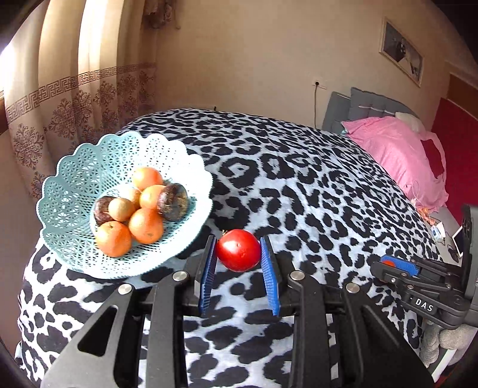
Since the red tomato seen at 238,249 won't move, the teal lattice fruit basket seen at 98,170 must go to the right in the image to meet it.
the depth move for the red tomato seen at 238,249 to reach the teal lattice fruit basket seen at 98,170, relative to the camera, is farther
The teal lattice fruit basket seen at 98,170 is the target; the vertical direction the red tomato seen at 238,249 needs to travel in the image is up.
